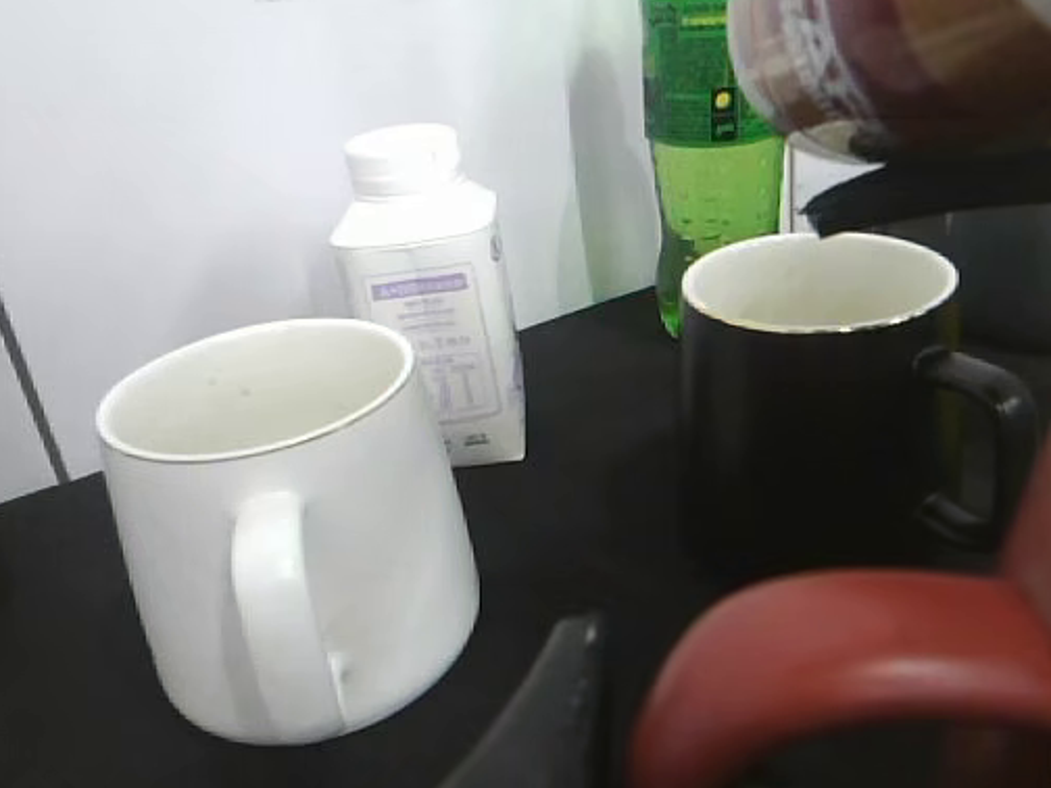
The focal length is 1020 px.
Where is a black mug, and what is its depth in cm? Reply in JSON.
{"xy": [818, 367], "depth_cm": 27.5}
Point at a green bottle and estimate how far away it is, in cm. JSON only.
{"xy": [716, 151], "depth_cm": 43.2}
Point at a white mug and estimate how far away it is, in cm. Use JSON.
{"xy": [280, 482], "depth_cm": 23.4}
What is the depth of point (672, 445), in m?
0.385
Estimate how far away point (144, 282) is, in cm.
40.1
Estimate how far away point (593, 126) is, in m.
0.493
